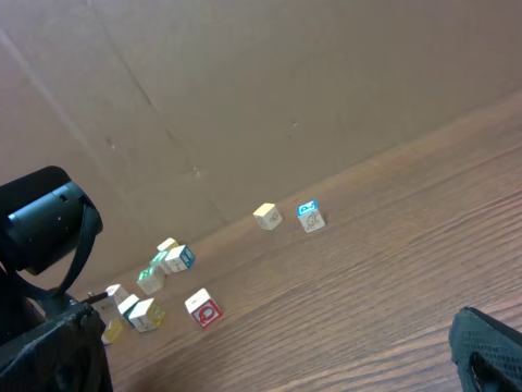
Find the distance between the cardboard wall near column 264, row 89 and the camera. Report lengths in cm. 57.0 cm
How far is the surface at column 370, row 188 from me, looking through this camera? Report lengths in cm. 51.8 cm
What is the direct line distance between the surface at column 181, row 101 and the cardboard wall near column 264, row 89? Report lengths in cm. 13.8 cm
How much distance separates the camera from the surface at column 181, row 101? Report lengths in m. 0.583 m
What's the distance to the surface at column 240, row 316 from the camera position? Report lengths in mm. 419 mm
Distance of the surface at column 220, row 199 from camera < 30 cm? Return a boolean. False
